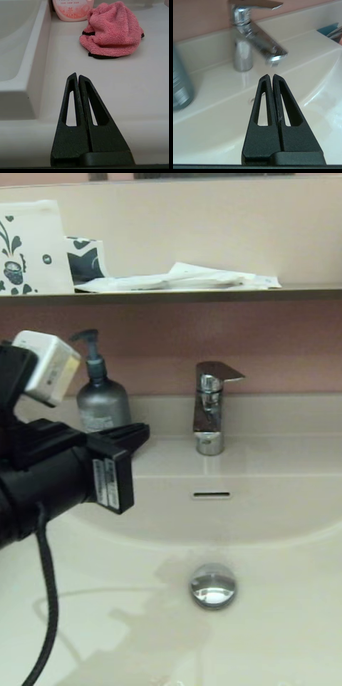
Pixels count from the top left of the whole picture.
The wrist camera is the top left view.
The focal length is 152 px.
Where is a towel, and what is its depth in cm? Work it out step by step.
Pixel: (112, 30)
Opposite edges: (84, 47), (136, 17)
Apparent size = sqrt((136 - 84)**2 + (47 - 17)**2) = 60 px
Actual size ~ 12.1 cm
Distance = focal length * actual size / apparent size = 152 * 12.1 / 60 = 30.7 cm
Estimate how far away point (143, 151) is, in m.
0.19
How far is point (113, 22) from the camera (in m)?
0.29
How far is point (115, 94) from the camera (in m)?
0.24
